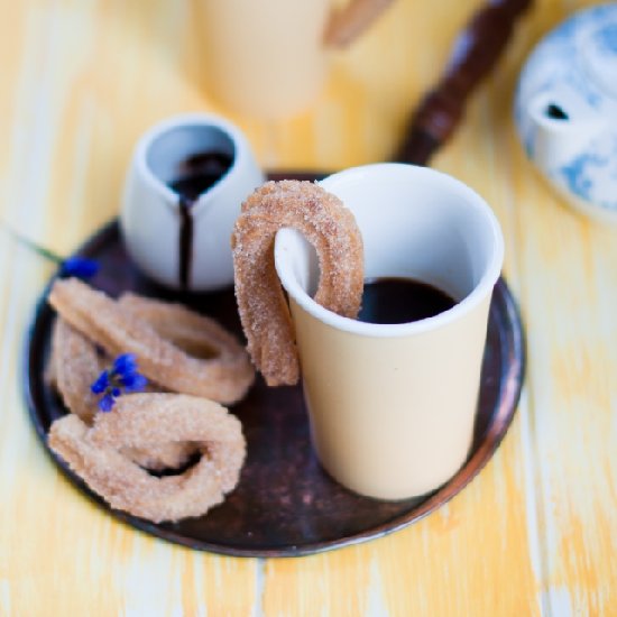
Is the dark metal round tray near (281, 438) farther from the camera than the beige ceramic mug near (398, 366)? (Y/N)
Y.
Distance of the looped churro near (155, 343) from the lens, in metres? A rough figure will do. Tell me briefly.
From the lens, the looped churro near (155, 343) is about 0.58 m away.
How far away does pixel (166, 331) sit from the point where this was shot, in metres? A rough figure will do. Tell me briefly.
Pixel (166, 331) is at a depth of 0.60 m.
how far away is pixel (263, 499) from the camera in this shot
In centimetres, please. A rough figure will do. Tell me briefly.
In this image, the depth of pixel (263, 499) is roughly 57 cm.
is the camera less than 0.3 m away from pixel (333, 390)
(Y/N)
N.
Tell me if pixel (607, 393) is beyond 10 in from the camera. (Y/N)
Y.
